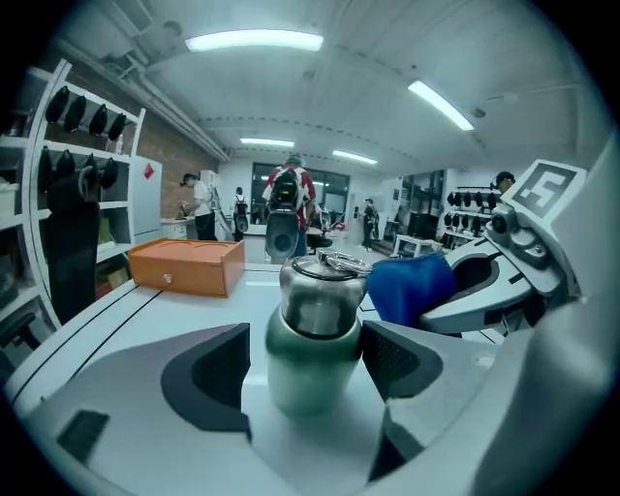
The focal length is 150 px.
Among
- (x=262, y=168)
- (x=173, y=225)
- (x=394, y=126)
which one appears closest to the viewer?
(x=173, y=225)

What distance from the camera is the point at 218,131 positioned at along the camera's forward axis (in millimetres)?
2699

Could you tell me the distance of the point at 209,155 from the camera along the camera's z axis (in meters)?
3.318

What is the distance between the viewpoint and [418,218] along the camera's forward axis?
2.405 m

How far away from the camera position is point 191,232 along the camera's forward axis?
2430 mm

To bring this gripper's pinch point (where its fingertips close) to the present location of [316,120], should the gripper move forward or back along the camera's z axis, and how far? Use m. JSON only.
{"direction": "forward", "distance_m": 2.311}

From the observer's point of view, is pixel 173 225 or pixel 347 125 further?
pixel 347 125

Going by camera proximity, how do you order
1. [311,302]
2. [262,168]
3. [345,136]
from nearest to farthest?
1. [311,302]
2. [345,136]
3. [262,168]

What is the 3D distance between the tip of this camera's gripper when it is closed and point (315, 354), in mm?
44

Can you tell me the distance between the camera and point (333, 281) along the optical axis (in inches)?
2.54

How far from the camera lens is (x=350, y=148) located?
3426 millimetres

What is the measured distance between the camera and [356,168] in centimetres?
466.6

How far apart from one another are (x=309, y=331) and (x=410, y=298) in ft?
0.347

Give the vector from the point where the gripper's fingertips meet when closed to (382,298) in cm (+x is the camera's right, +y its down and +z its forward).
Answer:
(7.1, 0.0, 3.4)

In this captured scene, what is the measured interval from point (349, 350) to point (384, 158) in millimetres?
4901

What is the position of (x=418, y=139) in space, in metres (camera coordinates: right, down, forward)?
(2.311, -2.307, 2.218)

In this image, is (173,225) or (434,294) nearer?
(434,294)

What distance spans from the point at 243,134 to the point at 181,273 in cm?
429.3

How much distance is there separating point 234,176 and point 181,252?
4945 millimetres

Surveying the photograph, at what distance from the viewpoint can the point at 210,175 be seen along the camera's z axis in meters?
3.099

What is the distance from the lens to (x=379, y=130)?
235.1cm

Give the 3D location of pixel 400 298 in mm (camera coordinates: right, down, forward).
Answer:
(88, 47, 123)

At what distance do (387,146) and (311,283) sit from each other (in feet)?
13.958

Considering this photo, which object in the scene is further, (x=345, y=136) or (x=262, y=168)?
(x=262, y=168)

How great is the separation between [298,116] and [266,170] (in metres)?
2.289

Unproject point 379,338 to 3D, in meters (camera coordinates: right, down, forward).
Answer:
(0.038, 0.049, 0.068)

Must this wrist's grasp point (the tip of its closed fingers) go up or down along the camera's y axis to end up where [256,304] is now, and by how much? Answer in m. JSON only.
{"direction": "down", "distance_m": 0.049}
